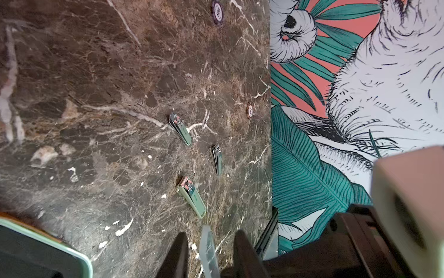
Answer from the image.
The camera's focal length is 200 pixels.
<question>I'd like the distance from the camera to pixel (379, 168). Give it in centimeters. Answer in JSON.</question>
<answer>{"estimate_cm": 8}</answer>
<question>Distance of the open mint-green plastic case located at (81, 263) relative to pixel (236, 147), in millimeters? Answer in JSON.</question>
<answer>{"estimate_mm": 318}</answer>
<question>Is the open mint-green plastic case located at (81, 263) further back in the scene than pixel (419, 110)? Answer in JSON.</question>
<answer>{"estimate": false}</answer>
